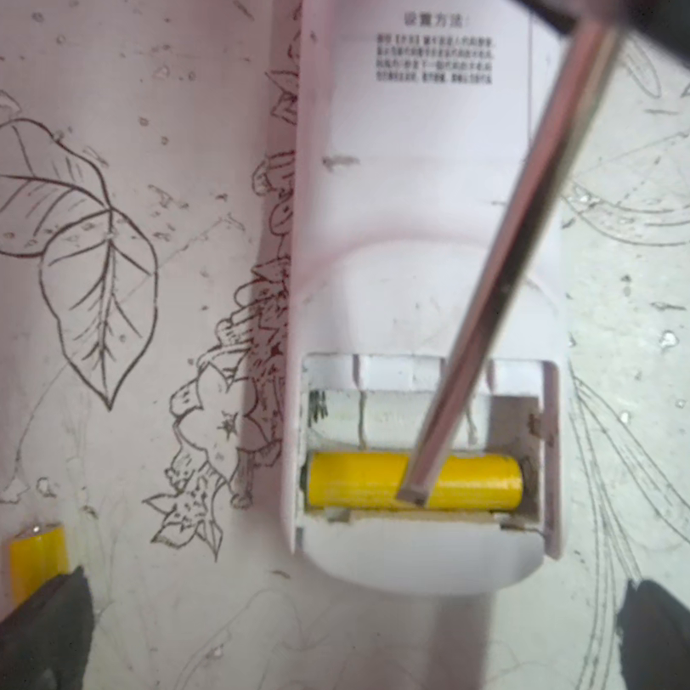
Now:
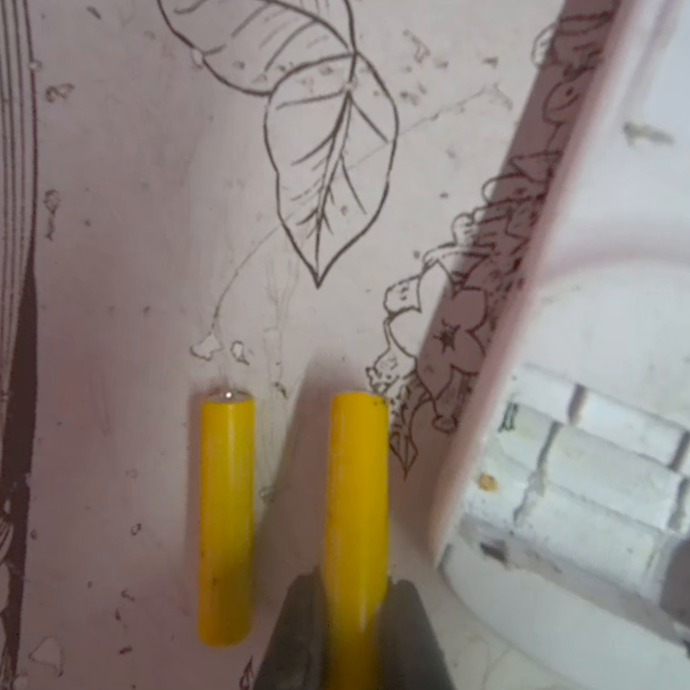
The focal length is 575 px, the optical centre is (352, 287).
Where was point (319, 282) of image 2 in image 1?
[110, 405]
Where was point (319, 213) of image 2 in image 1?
[100, 346]
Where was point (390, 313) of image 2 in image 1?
[177, 416]
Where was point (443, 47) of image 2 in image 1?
[182, 192]
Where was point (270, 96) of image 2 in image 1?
[42, 256]
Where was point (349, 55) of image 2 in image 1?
[106, 211]
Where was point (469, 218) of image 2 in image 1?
[228, 322]
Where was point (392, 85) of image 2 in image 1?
[145, 228]
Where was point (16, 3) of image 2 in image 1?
out of view
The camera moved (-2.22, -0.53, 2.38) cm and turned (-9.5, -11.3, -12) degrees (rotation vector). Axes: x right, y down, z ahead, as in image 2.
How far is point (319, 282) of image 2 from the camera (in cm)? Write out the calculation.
Same point in image 1: (110, 405)
Lens distortion: small, but non-square pixels can throw off triangulation
Estimated depth ≈ 11.0 cm
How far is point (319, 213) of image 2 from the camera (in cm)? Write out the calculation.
Same point in image 1: (100, 346)
Lens distortion: small
With the camera's turn undone = (100, 346) rotated by (9.5, 11.3, 12) degrees = (228, 211)
Disparity in x = 228 - 319 = -91 px
Pixels from centre = 228 - 352 = -124 px
Depth = (focal length * move right - pixels from centre * move ahead) / disparity = (575 * (-2.22) - (-124) * 2.38) / (-91) = (-1276.5 - (-295.12)) / (-91) = -981.38 / (-91) = 10.8 cm
